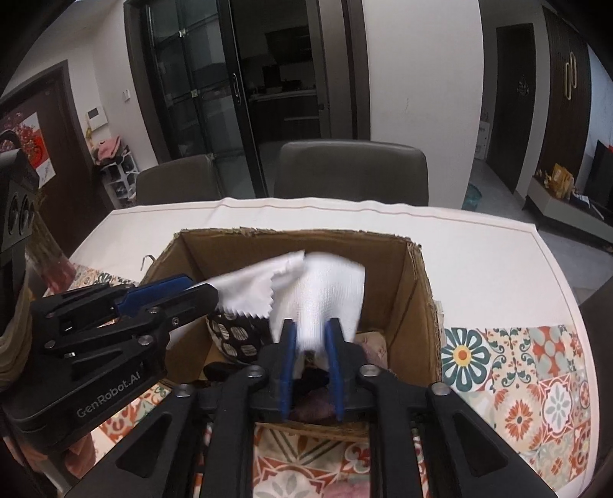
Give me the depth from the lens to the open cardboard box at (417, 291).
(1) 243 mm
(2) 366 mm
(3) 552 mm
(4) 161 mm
4

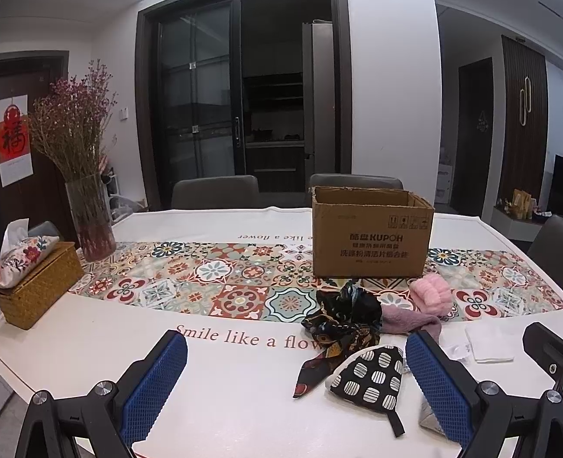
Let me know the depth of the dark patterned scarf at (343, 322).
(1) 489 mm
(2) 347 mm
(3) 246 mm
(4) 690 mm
2

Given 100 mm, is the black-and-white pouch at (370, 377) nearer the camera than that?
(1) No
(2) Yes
1

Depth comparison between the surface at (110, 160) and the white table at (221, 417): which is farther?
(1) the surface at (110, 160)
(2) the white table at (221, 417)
1

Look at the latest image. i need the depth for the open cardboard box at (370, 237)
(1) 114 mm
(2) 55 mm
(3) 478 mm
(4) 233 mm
3

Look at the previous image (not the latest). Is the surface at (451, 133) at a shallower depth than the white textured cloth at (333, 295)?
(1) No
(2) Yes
1

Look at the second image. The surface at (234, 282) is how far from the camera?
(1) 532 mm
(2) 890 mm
1

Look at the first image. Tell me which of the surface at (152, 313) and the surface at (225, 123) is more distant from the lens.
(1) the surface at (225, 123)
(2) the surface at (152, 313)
1

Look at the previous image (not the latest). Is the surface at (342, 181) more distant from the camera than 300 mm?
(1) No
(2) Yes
2

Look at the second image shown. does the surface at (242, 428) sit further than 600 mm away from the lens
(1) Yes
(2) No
2

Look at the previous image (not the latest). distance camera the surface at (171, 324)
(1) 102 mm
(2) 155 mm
1

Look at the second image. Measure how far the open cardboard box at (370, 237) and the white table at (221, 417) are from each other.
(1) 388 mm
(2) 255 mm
1

